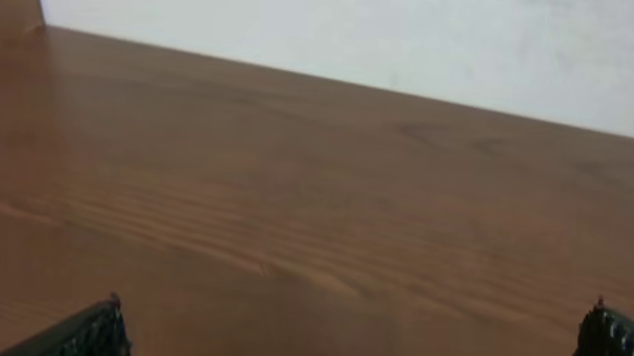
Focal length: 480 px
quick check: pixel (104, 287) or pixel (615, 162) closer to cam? Pixel (104, 287).
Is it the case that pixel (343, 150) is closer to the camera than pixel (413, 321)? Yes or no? No.
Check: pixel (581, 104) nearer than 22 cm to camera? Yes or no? No.
